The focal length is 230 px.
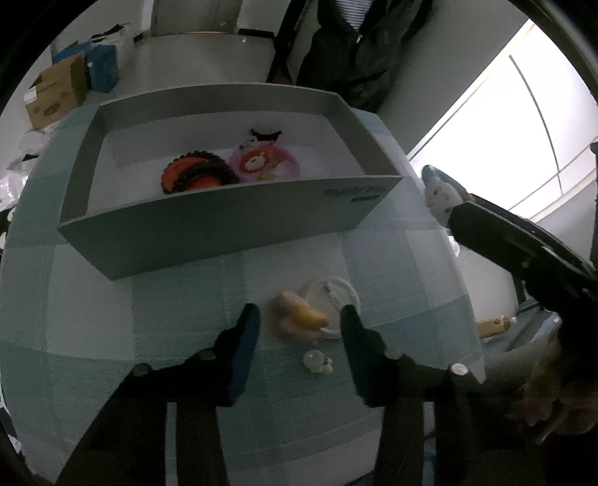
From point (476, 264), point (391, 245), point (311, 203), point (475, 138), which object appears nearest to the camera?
point (311, 203)

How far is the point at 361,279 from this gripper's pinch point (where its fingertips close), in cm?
5.7

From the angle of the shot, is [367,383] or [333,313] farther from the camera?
[333,313]

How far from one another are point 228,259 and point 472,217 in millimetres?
130

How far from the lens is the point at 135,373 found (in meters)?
0.06

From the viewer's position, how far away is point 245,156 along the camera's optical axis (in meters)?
0.14

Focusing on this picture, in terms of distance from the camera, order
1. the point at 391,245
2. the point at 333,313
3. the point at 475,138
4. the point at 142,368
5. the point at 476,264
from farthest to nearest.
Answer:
the point at 476,264 → the point at 475,138 → the point at 391,245 → the point at 333,313 → the point at 142,368

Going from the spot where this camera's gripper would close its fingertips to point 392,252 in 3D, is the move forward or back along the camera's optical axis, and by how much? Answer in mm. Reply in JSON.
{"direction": "forward", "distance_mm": 50}

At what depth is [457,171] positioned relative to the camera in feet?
1.42

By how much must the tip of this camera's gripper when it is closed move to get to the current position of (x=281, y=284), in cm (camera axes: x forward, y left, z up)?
(1.0, 1.0, 1.7)

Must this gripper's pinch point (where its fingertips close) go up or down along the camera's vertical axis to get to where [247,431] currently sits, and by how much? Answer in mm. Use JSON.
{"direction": "down", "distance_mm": 62}

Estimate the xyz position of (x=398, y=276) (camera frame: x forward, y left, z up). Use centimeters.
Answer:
(17.2, -8.0, -1.8)

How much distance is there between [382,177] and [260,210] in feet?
0.23

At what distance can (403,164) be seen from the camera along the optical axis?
0.25 metres

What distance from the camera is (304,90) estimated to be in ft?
0.47

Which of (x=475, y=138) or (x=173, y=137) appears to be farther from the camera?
(x=475, y=138)

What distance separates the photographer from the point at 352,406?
0.392 ft

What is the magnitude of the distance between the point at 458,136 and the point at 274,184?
445mm

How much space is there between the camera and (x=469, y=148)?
1.170 ft

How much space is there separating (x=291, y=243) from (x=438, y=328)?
0.471 ft

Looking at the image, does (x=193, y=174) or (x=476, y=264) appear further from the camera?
(x=476, y=264)

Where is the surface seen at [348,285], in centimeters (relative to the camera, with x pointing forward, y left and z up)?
(15.2, -3.3, -2.0)

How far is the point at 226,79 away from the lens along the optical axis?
920 mm

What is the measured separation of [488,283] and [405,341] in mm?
1134

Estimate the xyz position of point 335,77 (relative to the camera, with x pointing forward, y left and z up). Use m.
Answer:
(0.359, -0.075, 0.358)

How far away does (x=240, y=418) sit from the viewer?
0.325ft

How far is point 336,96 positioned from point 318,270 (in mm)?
139
